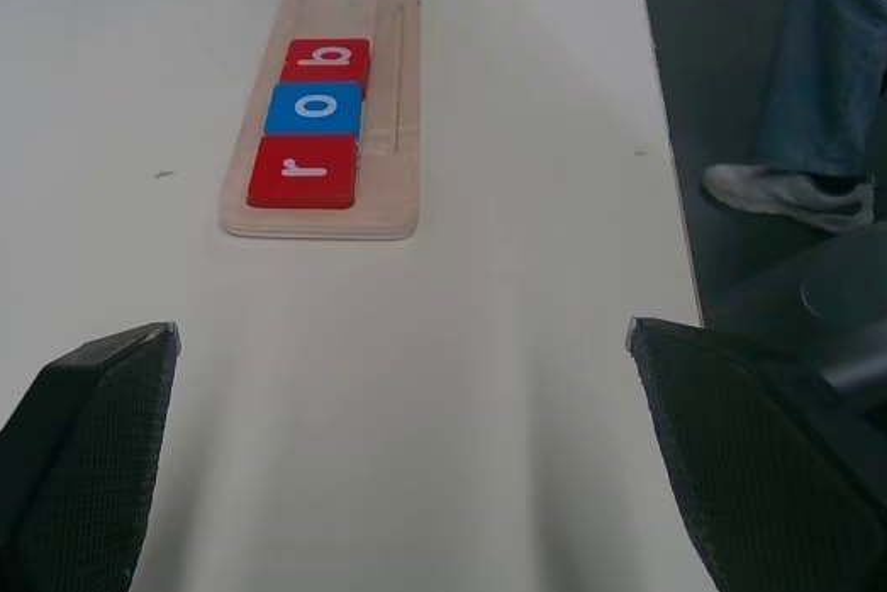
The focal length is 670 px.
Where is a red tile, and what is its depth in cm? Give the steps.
Pixel: (302, 172)
Opposite edges: (253, 172), (355, 172)
Span in pixels = 355 - 253 = 102 px
Physical span ≈ 3.0 cm
Distance from the camera = focal length × physical span / span in pixels = 670 × 3.0 / 102 = 19.7 cm
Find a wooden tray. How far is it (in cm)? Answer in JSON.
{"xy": [358, 5], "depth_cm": 27.1}
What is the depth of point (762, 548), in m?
0.07
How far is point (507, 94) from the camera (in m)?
0.23
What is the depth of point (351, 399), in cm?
15.4
